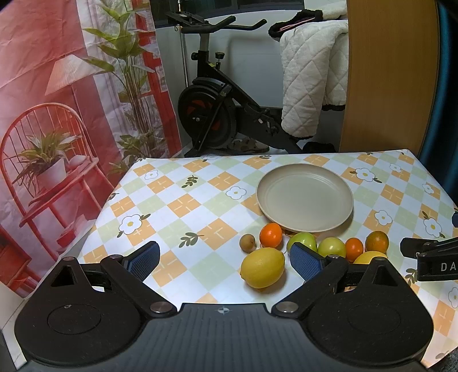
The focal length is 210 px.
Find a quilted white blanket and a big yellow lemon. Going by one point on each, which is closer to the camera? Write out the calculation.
Quilted white blanket: at (315, 48), depth: about 60.6 cm
Big yellow lemon: at (263, 266), depth: about 27.1 cm
Depths: 27.1 < 60.6
Answer: big yellow lemon
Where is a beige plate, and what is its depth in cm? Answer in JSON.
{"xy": [299, 197], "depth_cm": 41.6}
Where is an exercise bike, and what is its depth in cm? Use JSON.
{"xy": [215, 109], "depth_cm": 122.6}
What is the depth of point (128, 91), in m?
0.838
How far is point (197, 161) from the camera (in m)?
0.580
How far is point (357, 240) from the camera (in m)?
0.292
